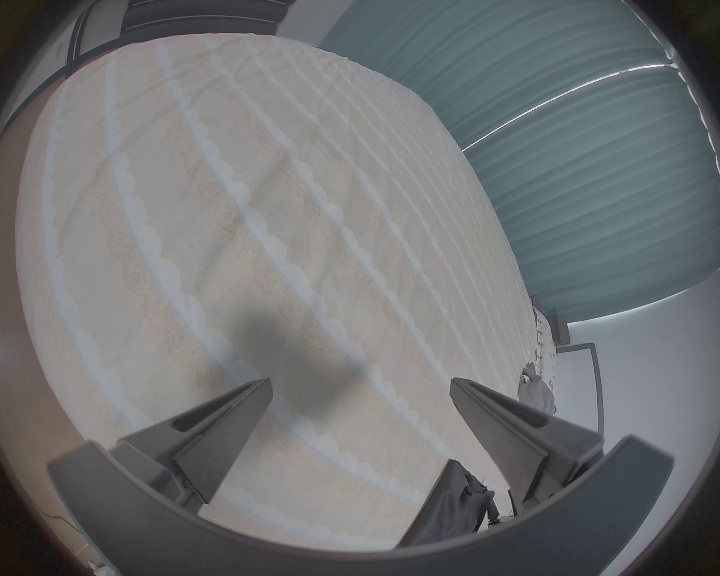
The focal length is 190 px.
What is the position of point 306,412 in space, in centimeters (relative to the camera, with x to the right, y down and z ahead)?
(-4.1, 9.5, 13.0)

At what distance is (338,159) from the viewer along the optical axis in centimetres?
21.2

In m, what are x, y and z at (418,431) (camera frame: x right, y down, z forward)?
(0.069, 0.169, 0.193)

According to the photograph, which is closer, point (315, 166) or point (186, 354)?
point (186, 354)

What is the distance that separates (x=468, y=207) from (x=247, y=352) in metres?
0.655

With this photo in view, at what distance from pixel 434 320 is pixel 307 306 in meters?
0.178

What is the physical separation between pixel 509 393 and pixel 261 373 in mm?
649

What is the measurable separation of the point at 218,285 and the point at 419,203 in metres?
0.312

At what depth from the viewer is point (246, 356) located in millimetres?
117

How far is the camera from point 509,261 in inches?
31.26

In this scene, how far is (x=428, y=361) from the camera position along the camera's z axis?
0.749ft

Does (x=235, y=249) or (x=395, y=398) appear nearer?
(x=235, y=249)

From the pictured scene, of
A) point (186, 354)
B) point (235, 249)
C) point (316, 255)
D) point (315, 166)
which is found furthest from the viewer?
point (315, 166)

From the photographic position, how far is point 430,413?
0.212 metres

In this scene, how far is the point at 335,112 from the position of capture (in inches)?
9.40

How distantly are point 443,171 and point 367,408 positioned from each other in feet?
1.913

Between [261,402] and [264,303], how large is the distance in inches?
2.90

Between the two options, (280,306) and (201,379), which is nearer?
(201,379)

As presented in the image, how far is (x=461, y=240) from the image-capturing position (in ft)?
1.286

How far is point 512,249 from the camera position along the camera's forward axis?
1.270 metres

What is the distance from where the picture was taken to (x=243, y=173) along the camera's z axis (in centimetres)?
13.7

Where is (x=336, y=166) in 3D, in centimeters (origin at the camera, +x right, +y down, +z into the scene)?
(-2.7, -14.5, 20.7)

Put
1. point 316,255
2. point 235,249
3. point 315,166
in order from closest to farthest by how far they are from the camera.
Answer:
point 235,249
point 316,255
point 315,166
